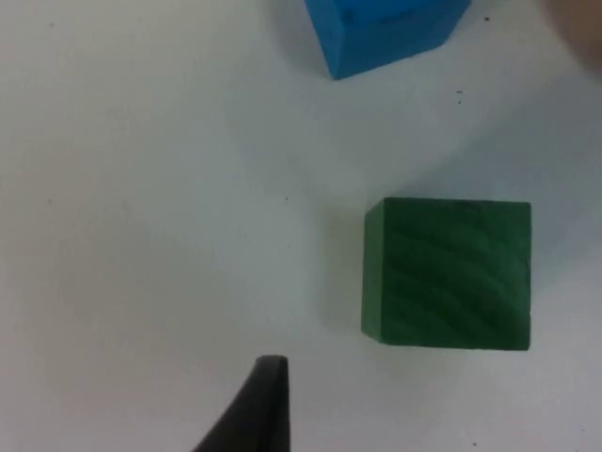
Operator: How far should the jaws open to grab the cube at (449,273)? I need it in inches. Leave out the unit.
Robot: 2.5
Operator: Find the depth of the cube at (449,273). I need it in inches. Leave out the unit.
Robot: 7.6
